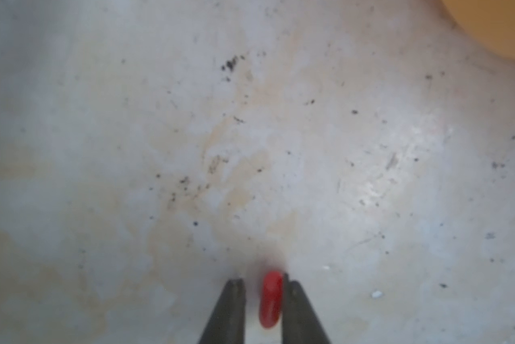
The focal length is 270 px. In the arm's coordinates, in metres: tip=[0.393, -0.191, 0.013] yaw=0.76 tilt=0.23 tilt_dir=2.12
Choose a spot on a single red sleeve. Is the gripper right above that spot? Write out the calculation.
Single red sleeve: at (271, 297)
Spot straight below the gripper: (254, 286)
Offset right in the picture ≈ 0.006 m
Offset up in the picture ≈ -0.003 m
Picture right, in the arm's axes = (cos(yaw), sin(yaw)) = (cos(0.76), sin(0.76)) = (0.725, 0.689)
Picture up, in the arm's axes = (-sin(yaw), cos(yaw)) = (-0.689, 0.725)
Move = offset right · picture right + offset up · picture up = 0.006 · (0.725, 0.689) + (-0.003) · (-0.689, 0.725) = (0.006, 0.002) m
Target = tip + move = (0.393, -0.191) + (0.006, 0.002) = (0.399, -0.189) m
Length of the move = √(0.006² + 0.002²) = 0.006 m
Lined up (within 0.02 m)? 0.006 < 0.02, so yes
